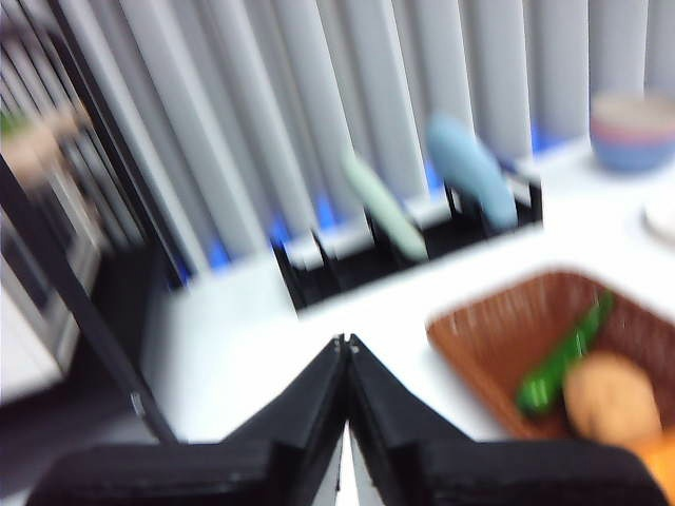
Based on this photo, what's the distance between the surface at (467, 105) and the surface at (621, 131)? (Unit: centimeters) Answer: 25.2 centimeters.
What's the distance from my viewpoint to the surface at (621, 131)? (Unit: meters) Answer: 0.765 meters.
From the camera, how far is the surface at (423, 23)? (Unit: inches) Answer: 32.4 inches.
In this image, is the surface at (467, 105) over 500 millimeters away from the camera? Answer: Yes.
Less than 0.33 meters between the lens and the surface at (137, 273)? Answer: No.
